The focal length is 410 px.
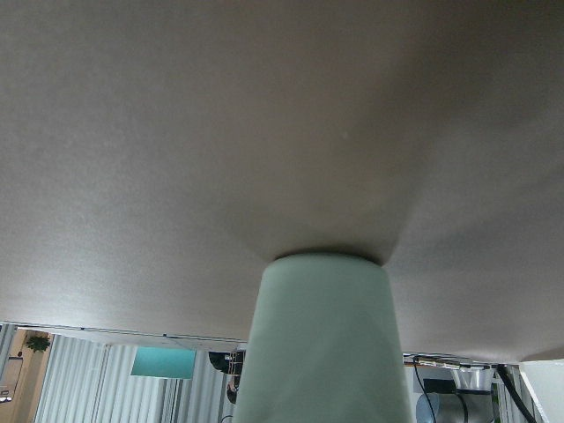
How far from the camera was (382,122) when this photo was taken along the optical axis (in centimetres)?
8.1

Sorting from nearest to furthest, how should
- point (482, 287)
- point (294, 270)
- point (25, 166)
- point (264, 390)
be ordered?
1. point (25, 166)
2. point (264, 390)
3. point (294, 270)
4. point (482, 287)

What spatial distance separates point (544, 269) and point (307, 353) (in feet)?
0.36

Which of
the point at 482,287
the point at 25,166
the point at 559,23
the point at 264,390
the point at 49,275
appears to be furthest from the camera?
the point at 49,275

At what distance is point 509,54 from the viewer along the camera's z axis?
0.203 ft

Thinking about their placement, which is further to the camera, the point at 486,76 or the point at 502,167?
the point at 502,167

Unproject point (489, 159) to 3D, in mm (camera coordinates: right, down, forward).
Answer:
(46, -12, 92)

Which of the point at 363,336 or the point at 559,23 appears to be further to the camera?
the point at 363,336

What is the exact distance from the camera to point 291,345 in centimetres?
14.4

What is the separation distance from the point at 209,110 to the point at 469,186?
2.66 inches

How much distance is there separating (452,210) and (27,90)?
10.9 centimetres

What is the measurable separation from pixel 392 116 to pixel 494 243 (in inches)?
3.59

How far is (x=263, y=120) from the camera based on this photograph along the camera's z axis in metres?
0.08

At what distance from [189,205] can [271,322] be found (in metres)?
0.06

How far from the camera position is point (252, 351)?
156mm

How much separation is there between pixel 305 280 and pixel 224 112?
9.2 cm

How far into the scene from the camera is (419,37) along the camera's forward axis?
0.197 ft

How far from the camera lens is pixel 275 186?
111 mm

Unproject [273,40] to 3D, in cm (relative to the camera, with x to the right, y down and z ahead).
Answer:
(-0.1, -2.6, 6.2)

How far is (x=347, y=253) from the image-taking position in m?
0.17

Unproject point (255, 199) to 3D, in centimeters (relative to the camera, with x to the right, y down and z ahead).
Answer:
(-0.8, -0.4, 12.1)

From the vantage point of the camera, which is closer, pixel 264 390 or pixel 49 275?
pixel 264 390

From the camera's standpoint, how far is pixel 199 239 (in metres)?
0.16
